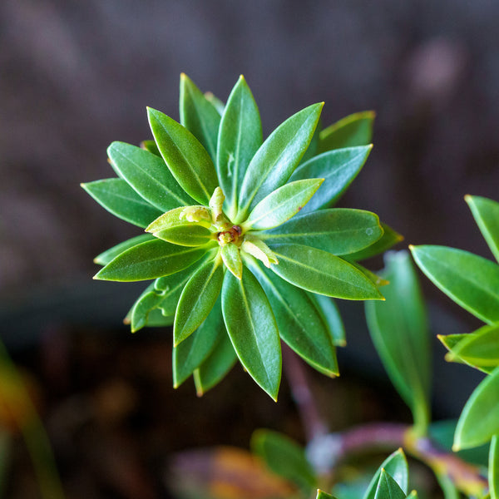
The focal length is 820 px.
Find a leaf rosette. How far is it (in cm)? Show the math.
Location: (242, 234)
Edge pixels: (185, 75), (274, 397)
Size in pixels = sqrt((274 - 185)^2 + (397 - 75)^2) = 334 px
Physical size ≈ 8.1 cm
Distance = focal length * physical size / size in pixels = 820 * 8.1 / 334 = 19.9 cm
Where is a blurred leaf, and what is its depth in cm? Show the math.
Location: (403, 336)
Edge pixels: (392, 253), (422, 432)
Size in pixels = sqrt((422 - 392)^2 + (432 - 253)^2) = 181 px
Physical size ≈ 6.2 cm
Distance = focal length * physical size / size in pixels = 820 * 6.2 / 181 = 28.1 cm
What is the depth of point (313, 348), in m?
0.203
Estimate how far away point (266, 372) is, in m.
0.192
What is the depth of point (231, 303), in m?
0.199
